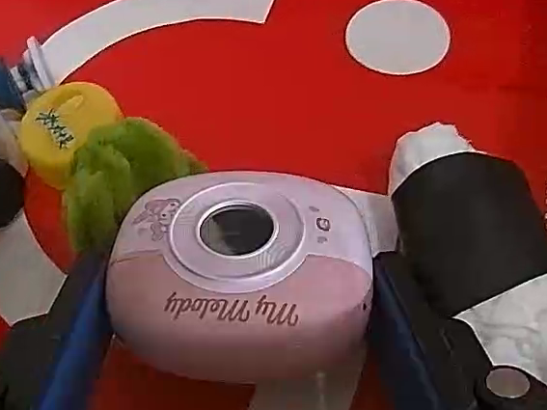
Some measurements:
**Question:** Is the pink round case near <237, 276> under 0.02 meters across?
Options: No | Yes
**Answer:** No

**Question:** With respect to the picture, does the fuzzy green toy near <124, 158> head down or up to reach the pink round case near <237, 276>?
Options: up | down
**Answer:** down

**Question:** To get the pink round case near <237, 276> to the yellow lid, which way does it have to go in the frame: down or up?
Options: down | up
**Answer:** up

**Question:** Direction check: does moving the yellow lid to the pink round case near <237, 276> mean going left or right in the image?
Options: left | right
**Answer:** right

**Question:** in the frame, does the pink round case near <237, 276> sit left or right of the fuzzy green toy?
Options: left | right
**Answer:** right

